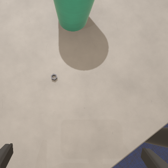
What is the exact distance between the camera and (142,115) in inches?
10.44

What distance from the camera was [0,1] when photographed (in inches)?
11.51

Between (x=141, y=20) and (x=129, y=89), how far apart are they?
0.131 meters

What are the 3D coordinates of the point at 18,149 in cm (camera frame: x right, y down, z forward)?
(-10.1, 10.1, 23.1)

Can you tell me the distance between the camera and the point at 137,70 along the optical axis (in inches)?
11.19

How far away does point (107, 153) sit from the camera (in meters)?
0.244

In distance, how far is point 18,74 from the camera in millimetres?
261

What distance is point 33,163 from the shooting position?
0.229 metres

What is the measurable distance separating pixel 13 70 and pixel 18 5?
0.126 meters

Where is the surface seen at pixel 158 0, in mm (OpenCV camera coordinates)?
(135, -152, 323)

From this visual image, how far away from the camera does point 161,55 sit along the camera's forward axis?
11.63 inches

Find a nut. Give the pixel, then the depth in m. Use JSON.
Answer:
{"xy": [53, 75], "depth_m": 0.264}

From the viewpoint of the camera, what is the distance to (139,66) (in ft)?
0.940
